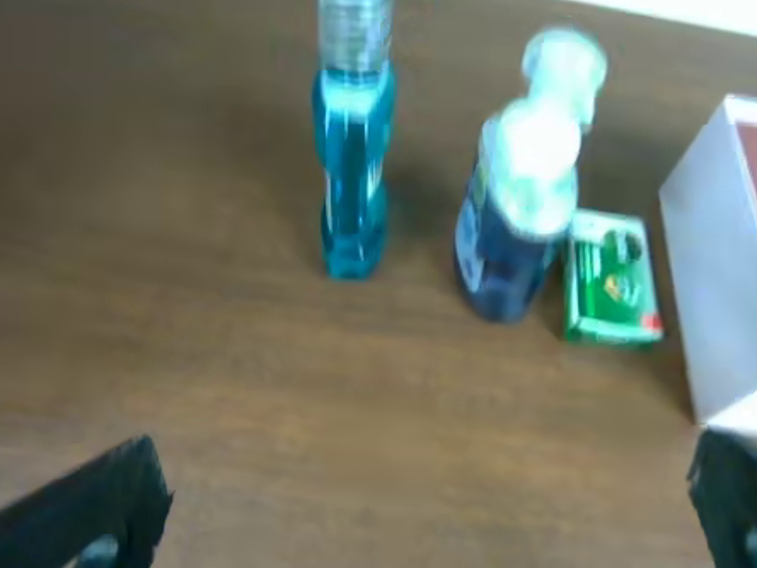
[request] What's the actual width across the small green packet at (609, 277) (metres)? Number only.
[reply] 0.056
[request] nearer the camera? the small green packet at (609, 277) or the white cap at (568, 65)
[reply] white cap
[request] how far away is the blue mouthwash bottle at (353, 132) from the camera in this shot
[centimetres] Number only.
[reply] 25.4
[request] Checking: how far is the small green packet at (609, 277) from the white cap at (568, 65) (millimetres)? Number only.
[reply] 146
